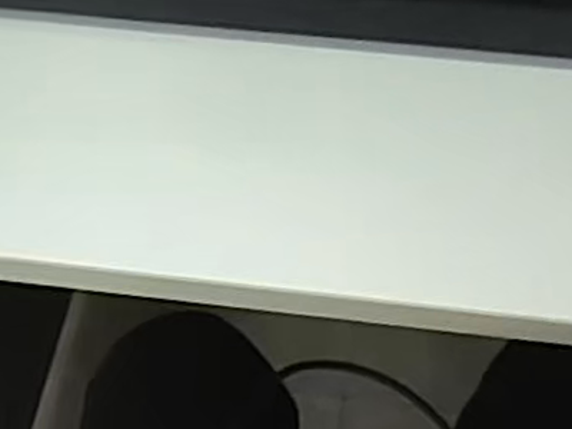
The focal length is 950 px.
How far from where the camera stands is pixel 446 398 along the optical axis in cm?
89.7

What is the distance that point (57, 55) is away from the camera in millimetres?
487

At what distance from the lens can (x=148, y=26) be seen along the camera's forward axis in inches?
19.11

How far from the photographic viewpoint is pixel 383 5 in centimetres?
46.0

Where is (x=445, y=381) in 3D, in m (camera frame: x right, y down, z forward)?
(0.149, 0.154, 0.904)

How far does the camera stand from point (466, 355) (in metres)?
0.90

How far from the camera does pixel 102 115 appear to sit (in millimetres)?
494

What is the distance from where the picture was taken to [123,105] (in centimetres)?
49.4

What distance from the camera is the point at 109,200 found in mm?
503

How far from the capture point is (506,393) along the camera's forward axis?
0.70 meters
